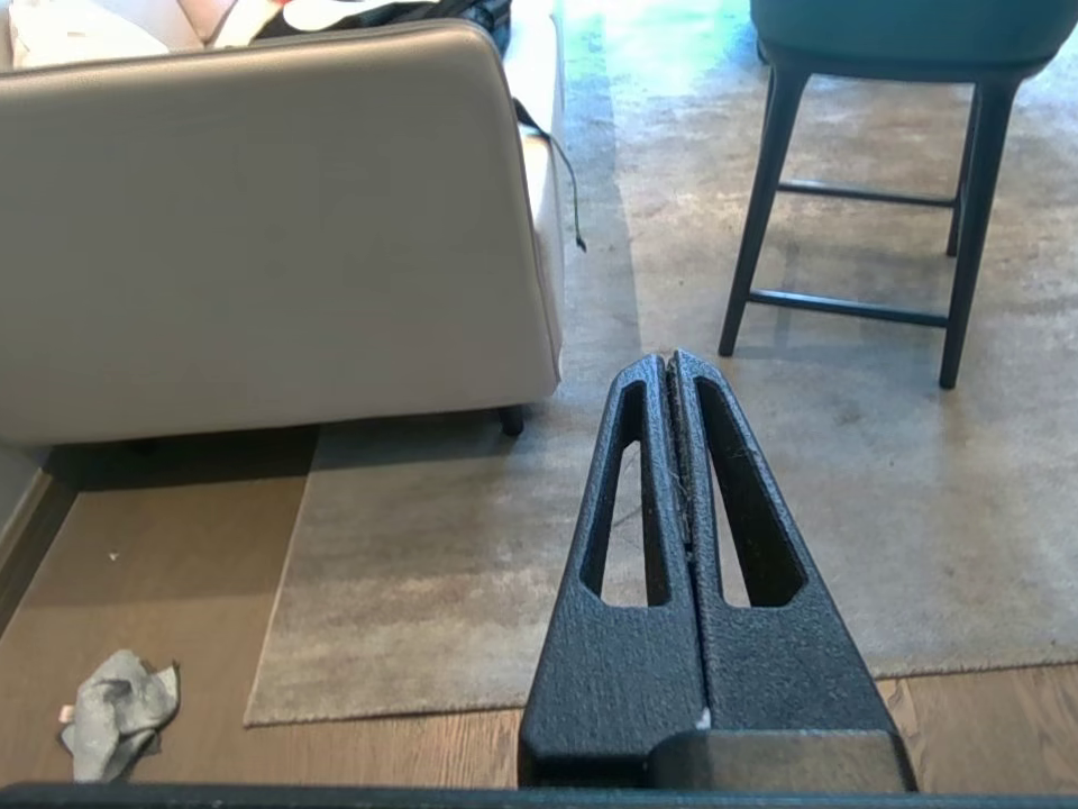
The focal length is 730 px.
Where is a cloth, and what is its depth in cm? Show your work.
Pixel: (119, 711)
Edge pixels: (78, 686), (154, 744)
Apparent size = √((154 - 78)² + (744 - 686)²) = 96 px
Real size ≈ 11.9 cm
Distance = focal length × real size / apparent size = 730 × 11.9 / 96 = 90.5 cm
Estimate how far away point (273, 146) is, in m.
0.740
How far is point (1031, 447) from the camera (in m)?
1.110
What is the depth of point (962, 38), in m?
0.815
